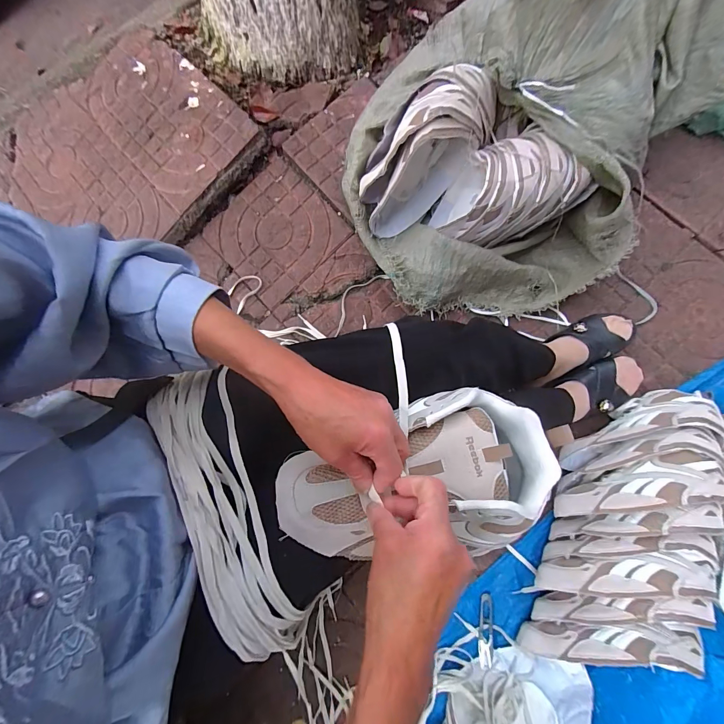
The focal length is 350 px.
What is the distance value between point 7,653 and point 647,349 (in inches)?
36.46

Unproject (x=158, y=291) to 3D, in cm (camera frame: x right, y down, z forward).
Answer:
(-15.2, -5.2, 26.2)

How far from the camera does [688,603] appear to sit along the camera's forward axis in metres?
0.474

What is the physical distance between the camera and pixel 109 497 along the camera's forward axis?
0.295 m

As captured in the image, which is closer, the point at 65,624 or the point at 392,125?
the point at 65,624

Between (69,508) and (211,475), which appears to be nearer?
(69,508)

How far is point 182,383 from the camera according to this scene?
0.385m

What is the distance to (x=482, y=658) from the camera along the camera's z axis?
59.9 centimetres

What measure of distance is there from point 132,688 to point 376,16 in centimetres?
129.2

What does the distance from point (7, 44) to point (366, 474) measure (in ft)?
6.650

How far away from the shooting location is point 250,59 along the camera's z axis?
79.2 cm

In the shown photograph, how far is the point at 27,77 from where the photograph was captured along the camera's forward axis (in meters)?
1.204

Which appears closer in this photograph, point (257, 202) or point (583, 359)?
point (583, 359)

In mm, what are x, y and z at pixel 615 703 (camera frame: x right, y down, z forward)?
(426, 573, 588)

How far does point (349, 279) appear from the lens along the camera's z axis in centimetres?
76.0

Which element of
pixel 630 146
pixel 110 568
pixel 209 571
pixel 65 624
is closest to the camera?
pixel 65 624

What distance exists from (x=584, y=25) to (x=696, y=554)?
0.873m

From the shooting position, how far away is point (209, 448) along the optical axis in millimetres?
353

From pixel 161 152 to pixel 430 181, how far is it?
59.2 centimetres

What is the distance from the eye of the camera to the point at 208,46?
83.6cm

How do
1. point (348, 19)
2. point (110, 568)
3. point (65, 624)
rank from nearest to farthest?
point (65, 624) → point (110, 568) → point (348, 19)

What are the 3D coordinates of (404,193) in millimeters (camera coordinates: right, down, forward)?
(83, -328, 683)

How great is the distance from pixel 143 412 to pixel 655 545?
69.9 cm
